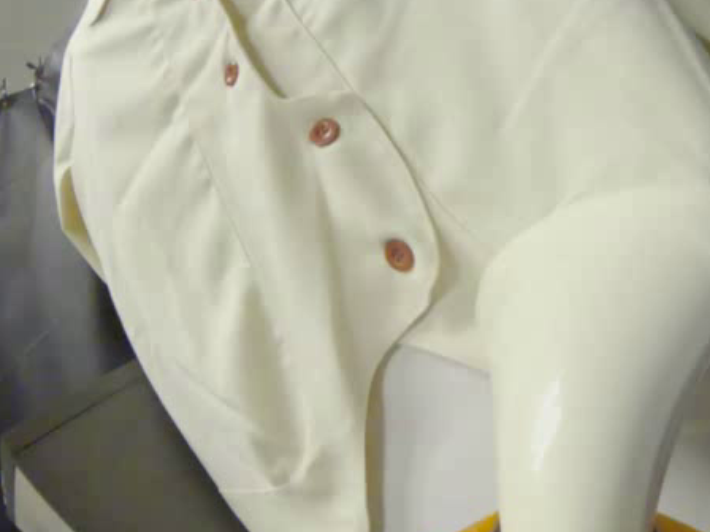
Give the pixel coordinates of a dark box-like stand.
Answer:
[110,471]

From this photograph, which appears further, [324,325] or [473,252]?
[324,325]

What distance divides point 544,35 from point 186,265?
226 mm

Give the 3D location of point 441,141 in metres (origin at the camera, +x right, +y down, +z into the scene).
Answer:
(0.032, -0.058, 0.204)

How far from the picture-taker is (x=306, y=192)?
0.234m

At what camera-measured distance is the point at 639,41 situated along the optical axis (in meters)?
0.153

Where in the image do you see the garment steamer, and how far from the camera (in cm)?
(601, 407), 10.1 cm

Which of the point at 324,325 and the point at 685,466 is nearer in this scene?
the point at 685,466

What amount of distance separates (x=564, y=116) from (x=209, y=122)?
0.186m

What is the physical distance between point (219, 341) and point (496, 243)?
0.551 feet

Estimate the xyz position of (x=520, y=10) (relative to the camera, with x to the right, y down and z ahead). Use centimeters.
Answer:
(5.5, -12.0, 18.0)

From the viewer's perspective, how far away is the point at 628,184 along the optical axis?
0.156 meters

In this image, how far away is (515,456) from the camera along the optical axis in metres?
0.110

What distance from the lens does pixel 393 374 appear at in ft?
0.768

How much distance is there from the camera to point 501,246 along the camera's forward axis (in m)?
0.191

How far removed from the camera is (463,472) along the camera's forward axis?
8.75 inches

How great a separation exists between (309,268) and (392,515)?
0.150m

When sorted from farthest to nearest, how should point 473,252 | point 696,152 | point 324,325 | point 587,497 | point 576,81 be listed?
point 324,325 > point 473,252 > point 576,81 > point 696,152 > point 587,497

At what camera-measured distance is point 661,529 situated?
9.8cm
